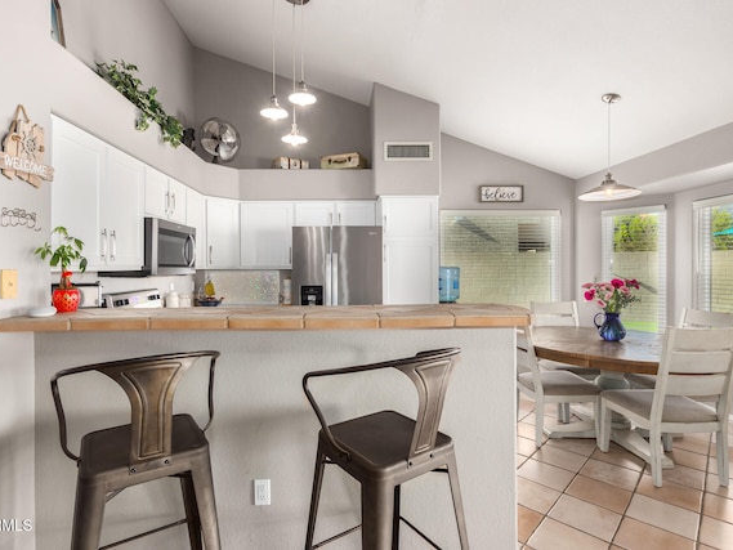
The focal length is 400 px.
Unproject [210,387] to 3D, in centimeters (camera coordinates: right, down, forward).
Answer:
(-56, 40, 143)

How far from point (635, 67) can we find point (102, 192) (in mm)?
3426

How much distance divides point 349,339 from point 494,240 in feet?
12.1

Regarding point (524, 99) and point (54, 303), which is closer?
point (54, 303)

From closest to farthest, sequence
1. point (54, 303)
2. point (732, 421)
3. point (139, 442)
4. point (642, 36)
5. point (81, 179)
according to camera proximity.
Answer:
point (139, 442) < point (54, 303) < point (81, 179) < point (642, 36) < point (732, 421)

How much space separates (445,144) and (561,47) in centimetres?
214

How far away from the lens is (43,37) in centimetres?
165

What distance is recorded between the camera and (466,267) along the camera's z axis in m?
4.87

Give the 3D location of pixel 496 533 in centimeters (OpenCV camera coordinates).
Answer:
(52, 104, 164)

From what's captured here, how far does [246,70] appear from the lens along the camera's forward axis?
4.73 meters

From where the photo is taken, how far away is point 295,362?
1.59 metres

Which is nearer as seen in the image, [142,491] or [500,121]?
[142,491]

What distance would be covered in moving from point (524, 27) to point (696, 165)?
186 cm

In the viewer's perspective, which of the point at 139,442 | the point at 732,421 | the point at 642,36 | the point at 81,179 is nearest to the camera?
the point at 139,442

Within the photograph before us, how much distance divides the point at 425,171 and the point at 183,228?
7.84ft

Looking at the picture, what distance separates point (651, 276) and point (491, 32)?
3102mm

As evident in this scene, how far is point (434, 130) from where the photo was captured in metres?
4.15

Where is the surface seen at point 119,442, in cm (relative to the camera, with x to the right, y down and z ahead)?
(-79, 53, 126)

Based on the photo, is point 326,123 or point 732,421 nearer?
point 732,421

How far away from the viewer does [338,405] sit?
63.3 inches

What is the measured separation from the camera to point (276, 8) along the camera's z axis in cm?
332

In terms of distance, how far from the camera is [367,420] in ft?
4.85

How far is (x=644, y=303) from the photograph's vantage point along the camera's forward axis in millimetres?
4374
